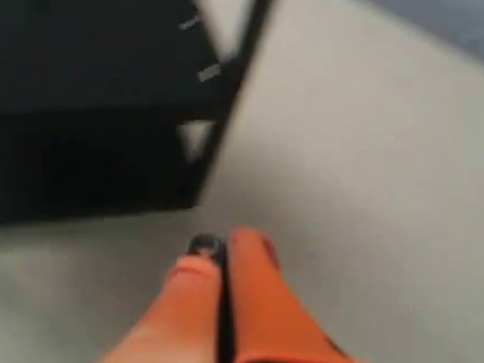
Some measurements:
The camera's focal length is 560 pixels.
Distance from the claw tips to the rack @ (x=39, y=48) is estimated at twenty-six centimetres.
